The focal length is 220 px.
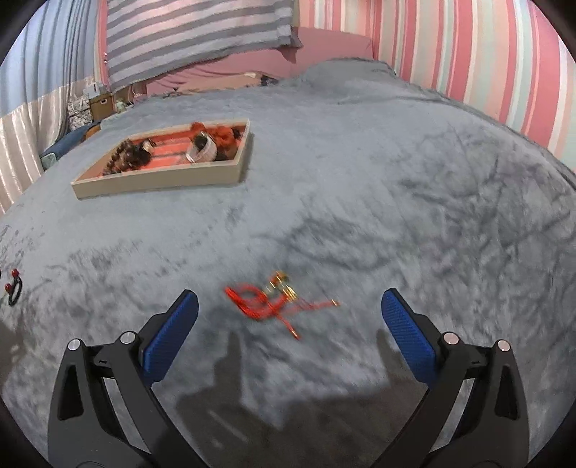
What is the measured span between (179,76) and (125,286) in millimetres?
1977

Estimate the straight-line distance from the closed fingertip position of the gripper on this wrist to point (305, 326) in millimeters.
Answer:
45

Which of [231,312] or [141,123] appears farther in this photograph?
[141,123]

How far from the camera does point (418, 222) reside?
0.229 metres

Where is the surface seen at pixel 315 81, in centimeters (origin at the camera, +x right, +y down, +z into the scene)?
(16.9, -90.1, 113.6)

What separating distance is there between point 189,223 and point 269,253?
10.3 cm

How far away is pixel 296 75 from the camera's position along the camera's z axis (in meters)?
1.514

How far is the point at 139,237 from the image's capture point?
8.31 inches

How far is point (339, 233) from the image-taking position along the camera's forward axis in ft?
0.723

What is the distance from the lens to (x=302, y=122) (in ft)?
1.784

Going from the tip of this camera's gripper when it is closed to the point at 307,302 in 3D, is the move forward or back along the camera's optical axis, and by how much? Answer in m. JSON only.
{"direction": "forward", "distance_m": 0.039}

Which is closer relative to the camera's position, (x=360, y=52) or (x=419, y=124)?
(x=419, y=124)

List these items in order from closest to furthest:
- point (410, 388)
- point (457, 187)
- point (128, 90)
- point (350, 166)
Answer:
point (410, 388), point (457, 187), point (350, 166), point (128, 90)

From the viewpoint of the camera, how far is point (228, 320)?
15.2 centimetres

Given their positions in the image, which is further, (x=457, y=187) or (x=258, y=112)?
(x=258, y=112)

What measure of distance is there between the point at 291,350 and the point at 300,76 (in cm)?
172.3

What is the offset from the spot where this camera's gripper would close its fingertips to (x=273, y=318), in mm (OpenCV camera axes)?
(-12, 31, 29)

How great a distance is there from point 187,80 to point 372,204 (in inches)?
76.47

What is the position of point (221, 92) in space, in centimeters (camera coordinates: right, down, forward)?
(-40.0, -82.3, 112.2)

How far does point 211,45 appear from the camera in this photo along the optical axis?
125.7cm

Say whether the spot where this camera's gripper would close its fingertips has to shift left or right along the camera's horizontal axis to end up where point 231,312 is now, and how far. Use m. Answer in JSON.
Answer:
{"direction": "left", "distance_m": 0.044}

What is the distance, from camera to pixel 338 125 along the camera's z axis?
49.0 centimetres

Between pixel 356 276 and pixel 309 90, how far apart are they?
123.5 cm

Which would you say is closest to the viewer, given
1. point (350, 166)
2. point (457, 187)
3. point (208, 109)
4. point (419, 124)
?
point (457, 187)

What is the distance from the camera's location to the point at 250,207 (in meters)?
0.250

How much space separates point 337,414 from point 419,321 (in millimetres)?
87

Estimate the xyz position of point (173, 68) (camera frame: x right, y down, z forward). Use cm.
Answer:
(-95.7, -134.4, 131.3)
